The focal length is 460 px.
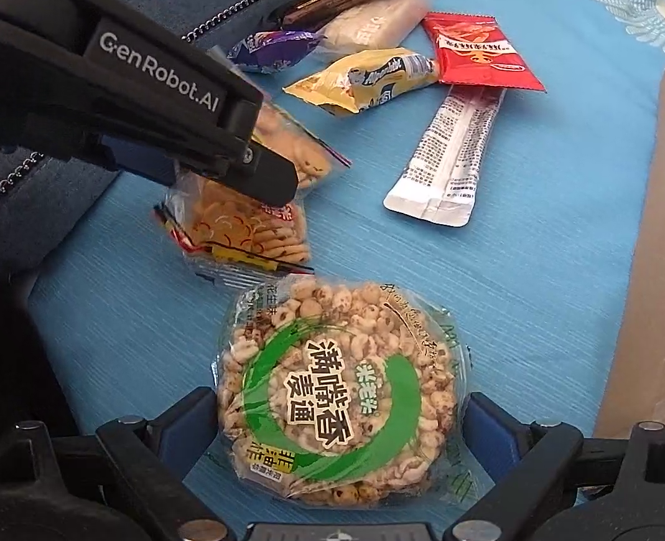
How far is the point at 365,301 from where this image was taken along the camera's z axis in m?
0.13

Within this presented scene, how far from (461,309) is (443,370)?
0.266ft

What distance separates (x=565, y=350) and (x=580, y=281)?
3.9cm

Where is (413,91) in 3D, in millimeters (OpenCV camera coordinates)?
(51, -115, 280)

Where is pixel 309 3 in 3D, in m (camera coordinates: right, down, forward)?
(-0.017, -0.190, 0.294)

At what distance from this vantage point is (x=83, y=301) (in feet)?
0.67

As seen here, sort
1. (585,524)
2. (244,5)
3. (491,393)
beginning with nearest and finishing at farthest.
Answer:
1. (585,524)
2. (491,393)
3. (244,5)

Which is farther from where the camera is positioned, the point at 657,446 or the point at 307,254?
the point at 307,254

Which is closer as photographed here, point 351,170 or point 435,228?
point 435,228

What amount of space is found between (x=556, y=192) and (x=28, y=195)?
275 mm

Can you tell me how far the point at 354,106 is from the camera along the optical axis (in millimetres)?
224

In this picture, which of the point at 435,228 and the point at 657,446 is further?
the point at 435,228

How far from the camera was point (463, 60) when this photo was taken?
27.4 cm

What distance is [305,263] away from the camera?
20.8 cm

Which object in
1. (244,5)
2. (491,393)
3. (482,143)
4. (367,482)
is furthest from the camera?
(244,5)

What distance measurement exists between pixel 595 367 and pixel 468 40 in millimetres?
240

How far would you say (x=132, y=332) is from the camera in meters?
0.20

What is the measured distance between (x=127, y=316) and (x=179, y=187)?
65 mm

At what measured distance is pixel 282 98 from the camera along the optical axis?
0.28 meters

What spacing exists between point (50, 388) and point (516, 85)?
0.973ft

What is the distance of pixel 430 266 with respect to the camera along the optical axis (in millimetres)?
210

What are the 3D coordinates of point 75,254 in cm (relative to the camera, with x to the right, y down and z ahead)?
(-13.6, -0.9, 22.0)

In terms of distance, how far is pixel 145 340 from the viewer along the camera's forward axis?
19.2 centimetres
